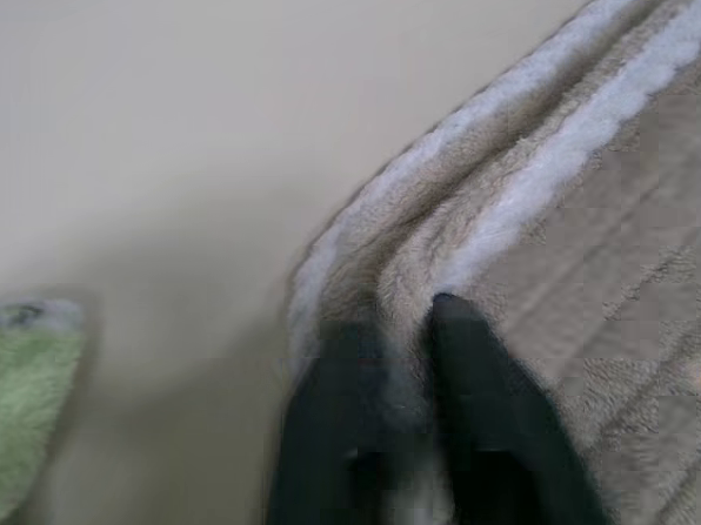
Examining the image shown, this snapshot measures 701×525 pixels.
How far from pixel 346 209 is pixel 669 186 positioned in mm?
79

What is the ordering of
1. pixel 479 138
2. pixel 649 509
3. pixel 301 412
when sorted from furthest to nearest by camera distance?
pixel 479 138
pixel 649 509
pixel 301 412

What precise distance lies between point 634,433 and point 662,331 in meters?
0.02

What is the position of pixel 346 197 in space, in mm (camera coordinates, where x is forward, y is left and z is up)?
(123, 1, 17)

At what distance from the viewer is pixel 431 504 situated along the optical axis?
0.242 ft

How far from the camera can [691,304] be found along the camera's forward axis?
0.337ft

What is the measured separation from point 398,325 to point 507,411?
0.03m

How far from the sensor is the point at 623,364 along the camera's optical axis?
98 mm

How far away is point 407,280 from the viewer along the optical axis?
9.0 centimetres

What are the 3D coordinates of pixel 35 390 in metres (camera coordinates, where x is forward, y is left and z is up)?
(0.098, 0.066, -0.027)

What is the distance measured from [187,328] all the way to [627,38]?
0.14 metres

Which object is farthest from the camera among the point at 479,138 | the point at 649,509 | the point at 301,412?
the point at 479,138

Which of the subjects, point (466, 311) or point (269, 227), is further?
point (269, 227)

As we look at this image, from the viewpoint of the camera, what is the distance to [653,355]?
9.8 cm

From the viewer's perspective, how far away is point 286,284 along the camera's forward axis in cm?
11.7

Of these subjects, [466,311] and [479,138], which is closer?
[466,311]

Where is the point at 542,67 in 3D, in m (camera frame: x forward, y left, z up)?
(0.121, -0.050, 0.051)

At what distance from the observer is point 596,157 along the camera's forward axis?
11.2cm

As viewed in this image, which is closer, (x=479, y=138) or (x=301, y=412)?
(x=301, y=412)

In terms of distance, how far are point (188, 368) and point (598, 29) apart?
139 millimetres

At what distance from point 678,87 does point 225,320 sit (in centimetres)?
13.2

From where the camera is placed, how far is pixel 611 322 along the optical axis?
101mm

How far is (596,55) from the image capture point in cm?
12.2
